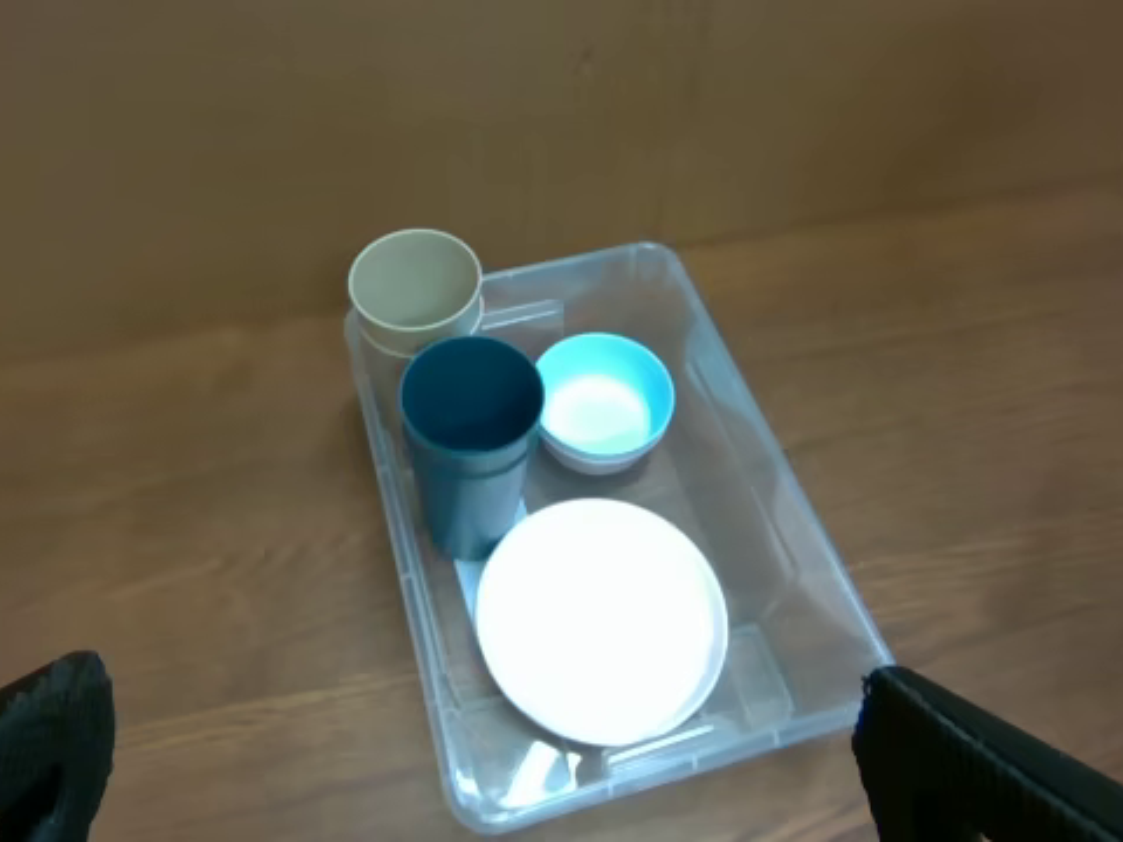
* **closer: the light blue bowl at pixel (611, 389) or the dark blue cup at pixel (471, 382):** the dark blue cup
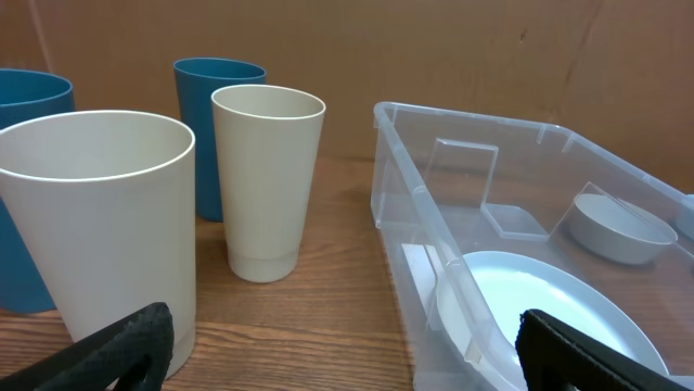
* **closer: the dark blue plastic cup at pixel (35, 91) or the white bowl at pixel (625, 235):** the dark blue plastic cup
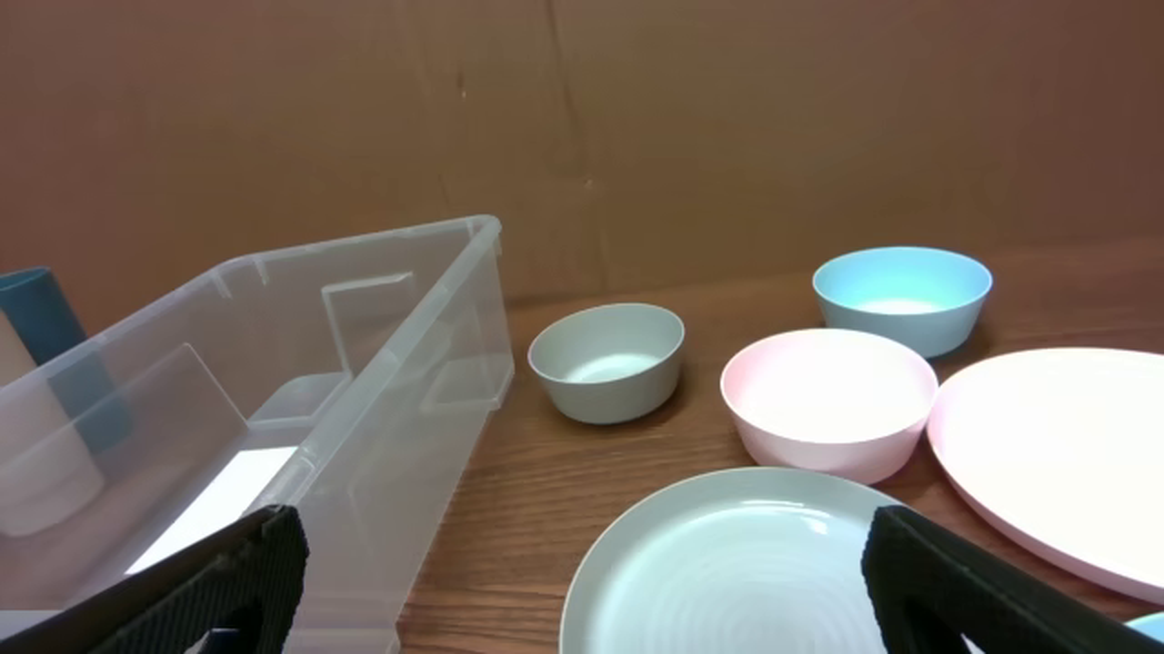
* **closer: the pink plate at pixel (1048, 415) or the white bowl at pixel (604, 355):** the pink plate
